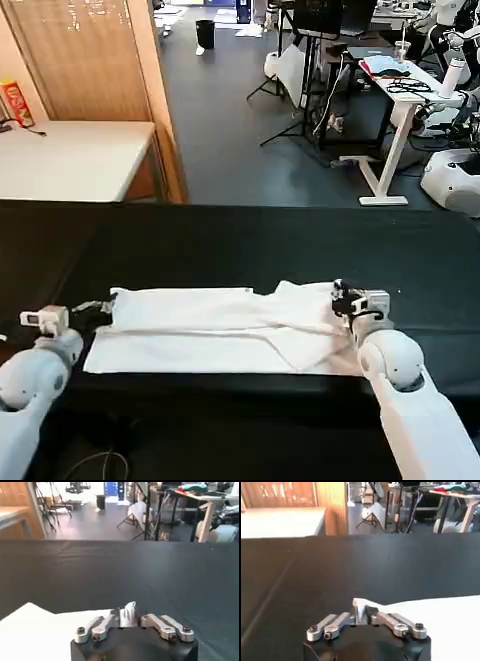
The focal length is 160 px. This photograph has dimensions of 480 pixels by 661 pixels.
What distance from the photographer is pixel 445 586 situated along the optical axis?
31.4cm

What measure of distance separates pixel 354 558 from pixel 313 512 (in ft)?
1.967

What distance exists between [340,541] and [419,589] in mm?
300

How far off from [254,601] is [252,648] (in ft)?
0.331

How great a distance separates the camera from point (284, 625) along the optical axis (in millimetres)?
232

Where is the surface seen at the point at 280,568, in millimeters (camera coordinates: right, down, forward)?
(-188, -7, 366)

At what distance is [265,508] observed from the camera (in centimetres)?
104.9

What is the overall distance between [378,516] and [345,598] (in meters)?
3.360

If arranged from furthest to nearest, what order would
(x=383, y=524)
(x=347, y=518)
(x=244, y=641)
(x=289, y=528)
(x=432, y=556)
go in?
1. (x=383, y=524)
2. (x=347, y=518)
3. (x=289, y=528)
4. (x=432, y=556)
5. (x=244, y=641)

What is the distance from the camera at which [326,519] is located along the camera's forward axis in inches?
42.99

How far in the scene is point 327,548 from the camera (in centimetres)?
46.0

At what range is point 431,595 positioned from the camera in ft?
0.961

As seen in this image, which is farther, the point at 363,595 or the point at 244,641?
the point at 363,595

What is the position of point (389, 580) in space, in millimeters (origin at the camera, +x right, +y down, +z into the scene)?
(59, 19, 330)

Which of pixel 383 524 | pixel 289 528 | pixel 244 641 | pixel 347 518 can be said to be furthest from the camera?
pixel 383 524

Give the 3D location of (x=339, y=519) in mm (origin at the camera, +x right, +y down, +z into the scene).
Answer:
(-130, -331, 1010)

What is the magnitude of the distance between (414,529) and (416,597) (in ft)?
10.674

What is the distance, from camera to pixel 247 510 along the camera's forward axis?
98.0 cm

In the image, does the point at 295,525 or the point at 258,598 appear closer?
the point at 258,598

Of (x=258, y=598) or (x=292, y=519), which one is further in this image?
(x=292, y=519)

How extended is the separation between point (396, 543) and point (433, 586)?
0.215 metres

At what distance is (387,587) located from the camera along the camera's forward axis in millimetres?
313

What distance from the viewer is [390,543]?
0.494 m
